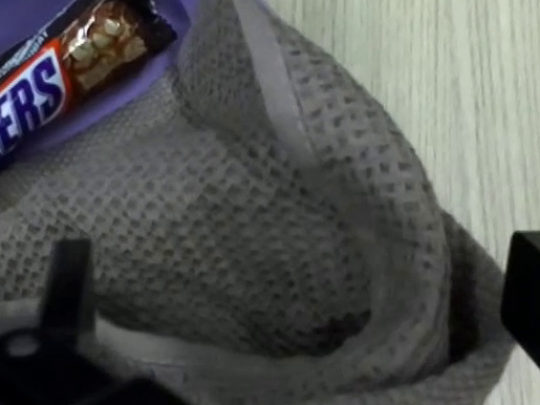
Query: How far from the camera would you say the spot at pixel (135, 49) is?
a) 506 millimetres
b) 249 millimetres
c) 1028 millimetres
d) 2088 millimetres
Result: b
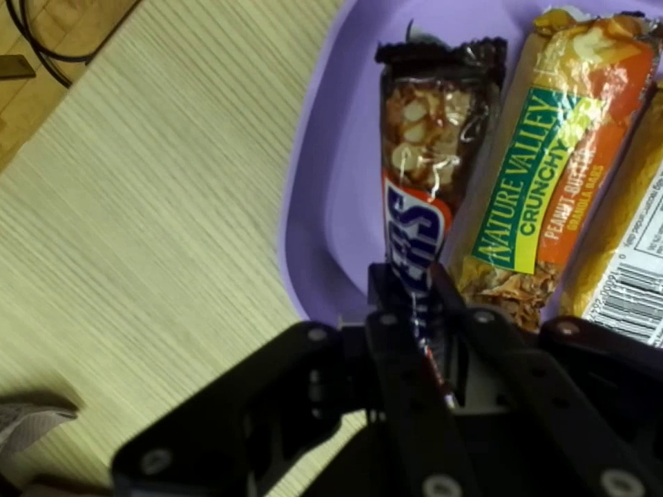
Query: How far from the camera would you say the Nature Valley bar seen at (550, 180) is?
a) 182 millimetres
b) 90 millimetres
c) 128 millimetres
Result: a
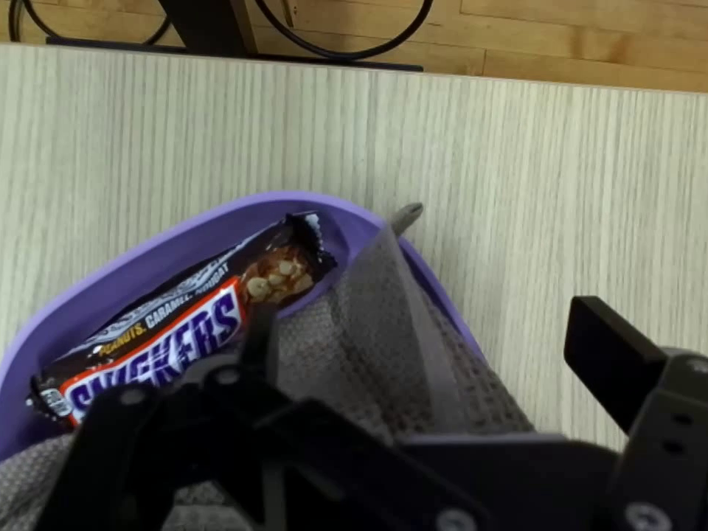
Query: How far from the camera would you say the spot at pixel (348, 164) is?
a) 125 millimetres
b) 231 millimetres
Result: b
